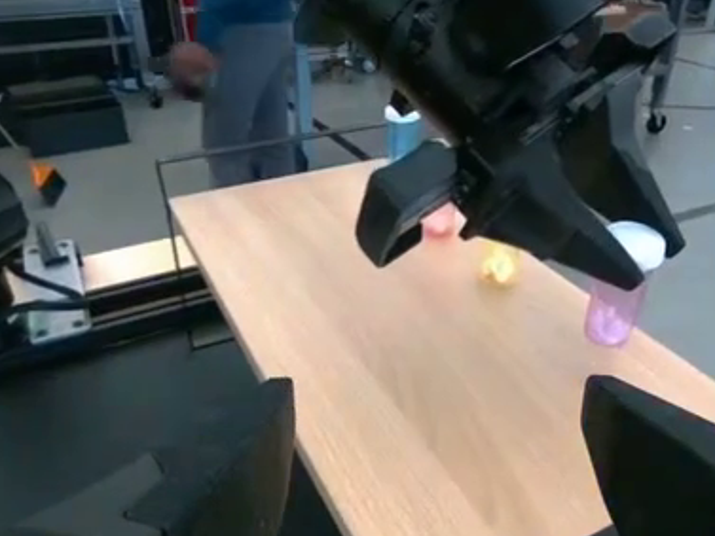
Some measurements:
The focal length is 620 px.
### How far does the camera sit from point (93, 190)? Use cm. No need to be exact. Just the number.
295

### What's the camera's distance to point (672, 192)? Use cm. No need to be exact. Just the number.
297

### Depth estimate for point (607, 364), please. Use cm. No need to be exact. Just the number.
31

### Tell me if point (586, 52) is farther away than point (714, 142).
No

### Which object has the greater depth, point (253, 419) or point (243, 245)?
point (243, 245)

